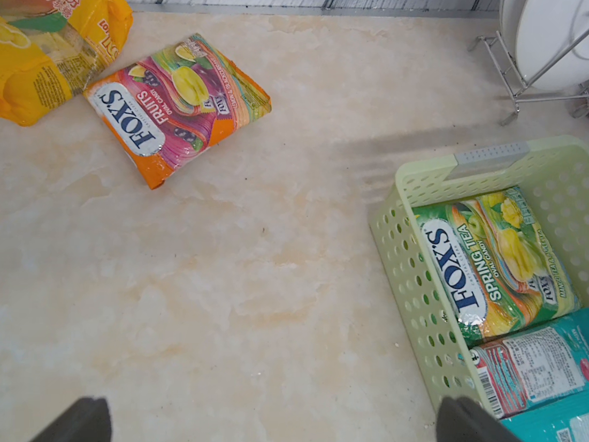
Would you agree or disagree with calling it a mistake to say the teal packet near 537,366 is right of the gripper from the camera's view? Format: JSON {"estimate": "disagree"}
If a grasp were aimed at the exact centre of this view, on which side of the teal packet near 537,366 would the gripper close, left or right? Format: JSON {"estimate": "left"}
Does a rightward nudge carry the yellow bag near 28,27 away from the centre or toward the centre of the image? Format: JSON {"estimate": "toward the centre"}
